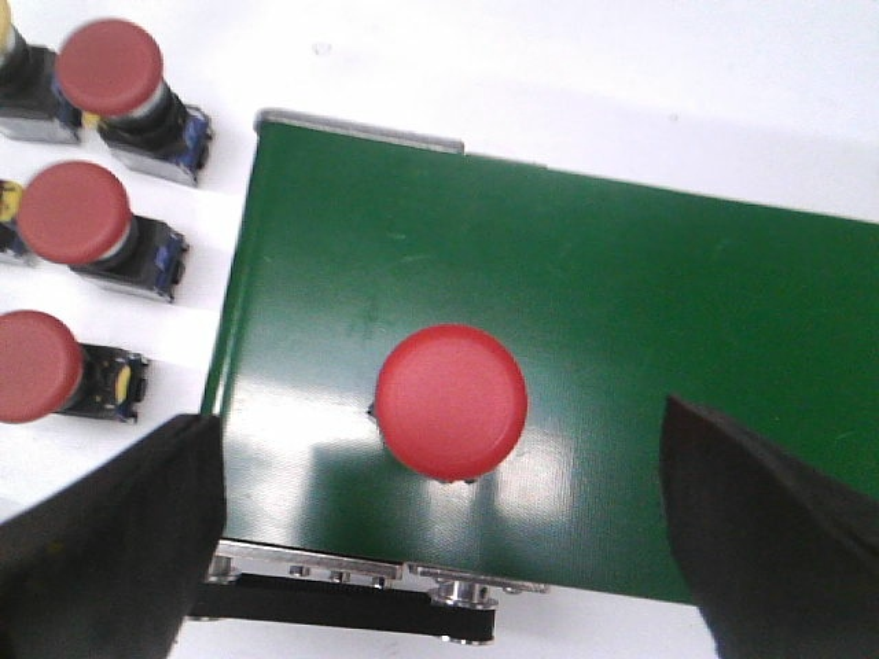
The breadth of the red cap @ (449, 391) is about 1.5 inches.
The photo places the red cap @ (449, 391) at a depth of 6.7 inches.
